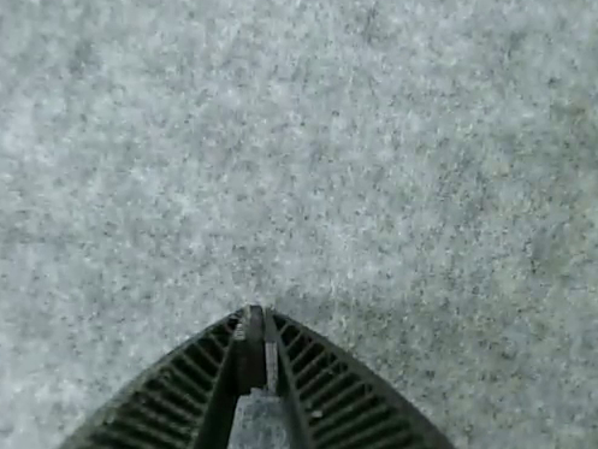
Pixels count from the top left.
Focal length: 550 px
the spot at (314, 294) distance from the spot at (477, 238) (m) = 0.043
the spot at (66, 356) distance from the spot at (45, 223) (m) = 0.032
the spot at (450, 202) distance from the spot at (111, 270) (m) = 0.085
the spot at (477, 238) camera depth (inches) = 5.4
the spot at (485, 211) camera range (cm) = 13.8
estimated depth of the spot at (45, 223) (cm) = 13.1
